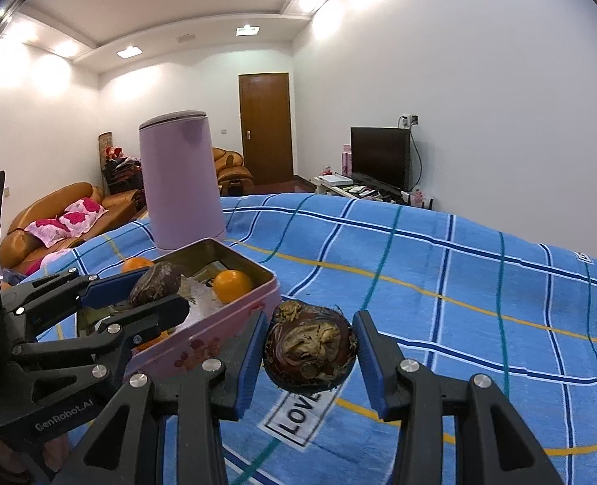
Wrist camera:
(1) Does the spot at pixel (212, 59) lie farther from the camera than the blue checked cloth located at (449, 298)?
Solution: yep
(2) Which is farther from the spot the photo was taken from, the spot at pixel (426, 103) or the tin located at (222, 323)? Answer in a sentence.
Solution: The spot at pixel (426, 103) is further away.
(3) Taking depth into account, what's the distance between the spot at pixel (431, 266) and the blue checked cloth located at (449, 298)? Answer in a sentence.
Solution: I'd say 51 mm.
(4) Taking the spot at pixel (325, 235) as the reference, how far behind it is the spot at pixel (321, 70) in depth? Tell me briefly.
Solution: by 2369 mm
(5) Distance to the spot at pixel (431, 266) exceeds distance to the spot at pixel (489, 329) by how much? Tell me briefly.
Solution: 89 mm, approximately.
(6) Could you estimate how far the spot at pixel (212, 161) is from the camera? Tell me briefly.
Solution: Depth: 394 mm.
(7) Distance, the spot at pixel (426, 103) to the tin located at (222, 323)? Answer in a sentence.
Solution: I'd say 1794 mm.
